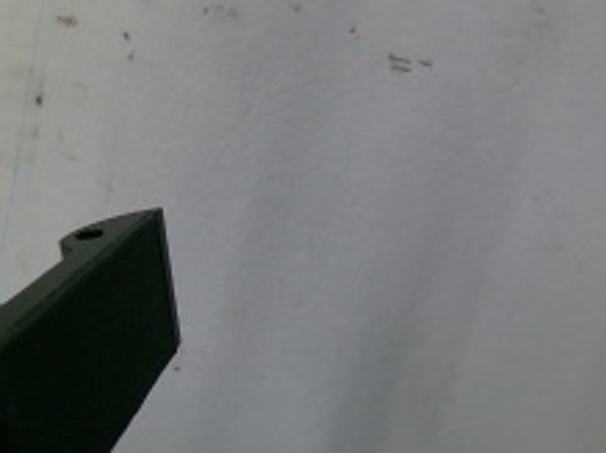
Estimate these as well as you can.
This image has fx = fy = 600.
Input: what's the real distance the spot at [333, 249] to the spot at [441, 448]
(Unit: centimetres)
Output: 8.7
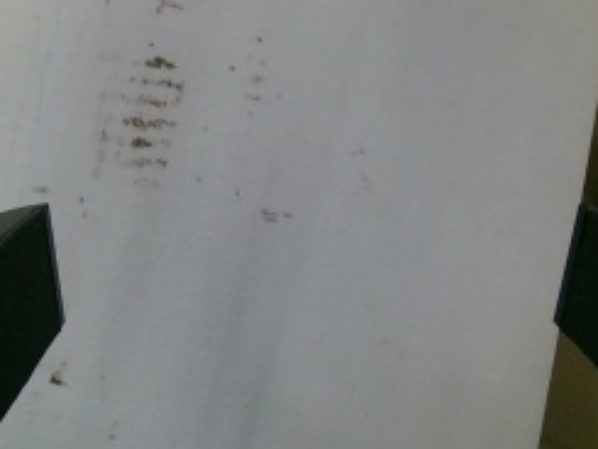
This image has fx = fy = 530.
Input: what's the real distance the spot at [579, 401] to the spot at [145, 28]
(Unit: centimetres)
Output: 39.4
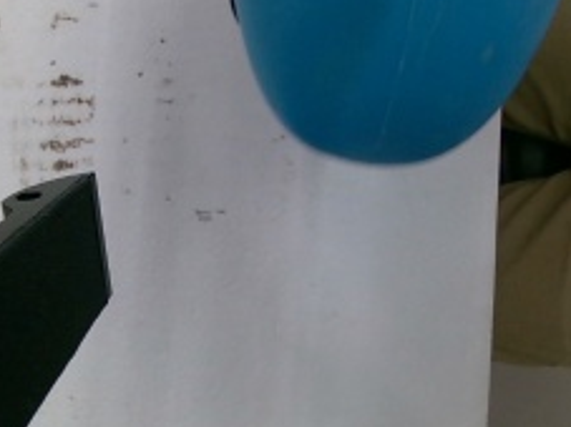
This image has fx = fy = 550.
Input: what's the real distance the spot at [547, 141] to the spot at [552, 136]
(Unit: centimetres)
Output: 1.5
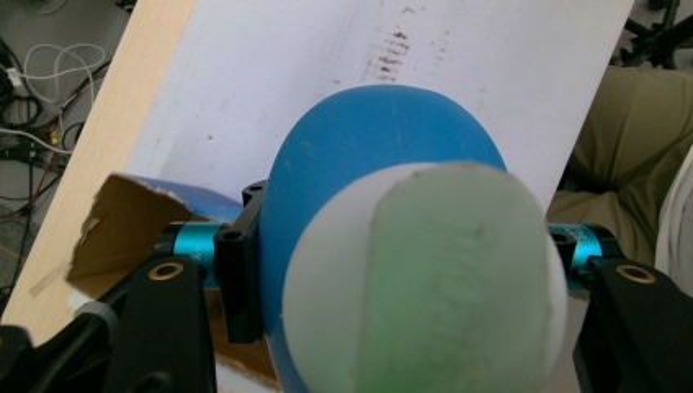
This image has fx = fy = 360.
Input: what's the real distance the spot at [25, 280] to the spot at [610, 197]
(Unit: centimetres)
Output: 86.0
